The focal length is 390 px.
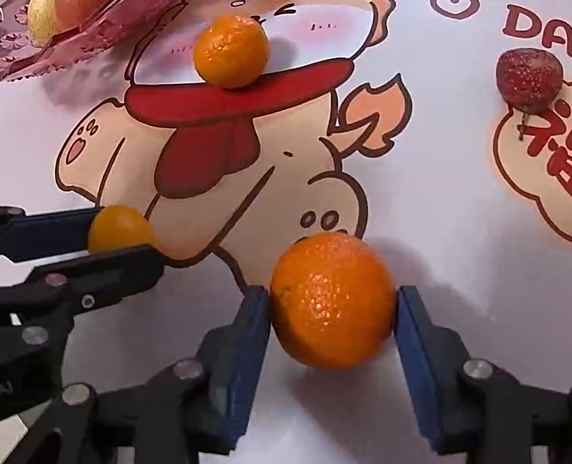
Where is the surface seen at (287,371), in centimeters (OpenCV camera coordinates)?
(0.0, 5.4, 14.2)

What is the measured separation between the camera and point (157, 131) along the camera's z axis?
0.673 ft

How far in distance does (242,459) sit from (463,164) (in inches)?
6.02

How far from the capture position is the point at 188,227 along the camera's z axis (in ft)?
0.579

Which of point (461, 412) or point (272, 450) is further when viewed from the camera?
point (272, 450)

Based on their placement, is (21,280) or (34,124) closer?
(21,280)

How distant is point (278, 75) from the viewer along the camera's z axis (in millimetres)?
194

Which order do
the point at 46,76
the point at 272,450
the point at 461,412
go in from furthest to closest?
1. the point at 46,76
2. the point at 272,450
3. the point at 461,412

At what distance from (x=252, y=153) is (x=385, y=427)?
13.3 centimetres

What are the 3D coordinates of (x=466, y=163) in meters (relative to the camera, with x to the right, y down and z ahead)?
(0.077, -0.028, 0.149)

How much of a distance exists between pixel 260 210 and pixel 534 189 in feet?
0.390

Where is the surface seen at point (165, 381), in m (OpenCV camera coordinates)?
(-0.027, 0.034, 0.079)

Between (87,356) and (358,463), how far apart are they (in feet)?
0.444

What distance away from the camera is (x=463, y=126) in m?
0.155

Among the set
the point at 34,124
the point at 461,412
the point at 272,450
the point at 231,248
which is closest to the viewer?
the point at 461,412

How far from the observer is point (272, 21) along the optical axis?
214 millimetres

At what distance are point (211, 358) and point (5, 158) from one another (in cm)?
28.5

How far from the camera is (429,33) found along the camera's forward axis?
0.586 ft

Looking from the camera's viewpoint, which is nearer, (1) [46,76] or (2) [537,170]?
(2) [537,170]

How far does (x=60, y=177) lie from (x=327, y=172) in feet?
0.575

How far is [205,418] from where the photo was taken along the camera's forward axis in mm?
73

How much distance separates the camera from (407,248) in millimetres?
145

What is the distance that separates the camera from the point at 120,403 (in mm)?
74
